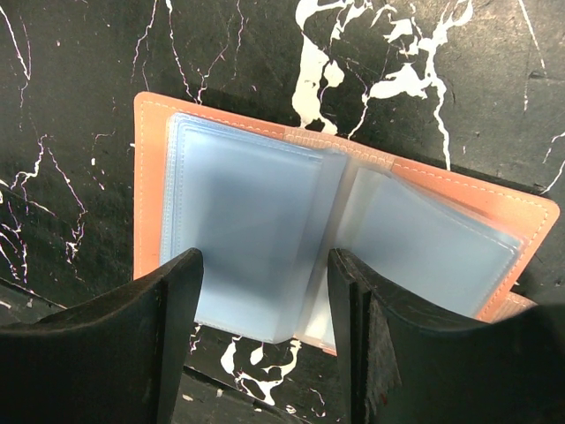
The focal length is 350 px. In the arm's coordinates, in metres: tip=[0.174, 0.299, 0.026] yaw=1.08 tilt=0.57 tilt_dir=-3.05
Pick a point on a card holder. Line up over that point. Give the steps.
Card holder: pixel (263, 203)
Spot straight below the gripper: (264, 254)
Gap right in the picture ≈ 0.002 m
Gap up in the picture ≈ 0.026 m
Picture right, in the arm's axes = (cos(yaw), sin(yaw)) = (cos(1.08), sin(1.08)) = (0.471, 0.882)
Picture up, in the arm's axes = (-sin(yaw), cos(yaw)) = (-0.882, 0.471)
Move = gap right * picture right + gap up * picture up = 0.002 * (0.471, 0.882) + 0.026 * (-0.882, 0.471) = (-0.022, 0.014) m
Goal = tip + move = (0.174, 0.299) + (-0.022, 0.014) = (0.152, 0.313) m
Distance to move = sqrt((-0.022)^2 + 0.014^2) = 0.026 m
Lined up before the move (within 0.02 m)? 0.026 >= 0.02, so no
